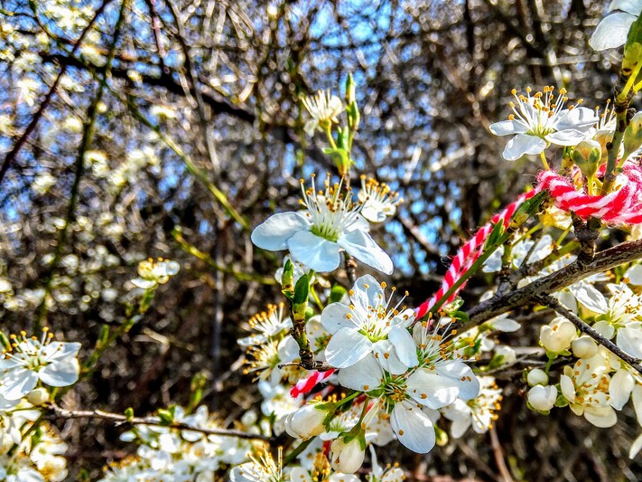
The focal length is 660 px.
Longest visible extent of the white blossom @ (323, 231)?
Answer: 23 mm
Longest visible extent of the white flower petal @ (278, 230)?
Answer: 10 mm
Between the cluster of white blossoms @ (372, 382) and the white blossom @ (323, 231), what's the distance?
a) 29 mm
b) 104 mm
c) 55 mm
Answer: a
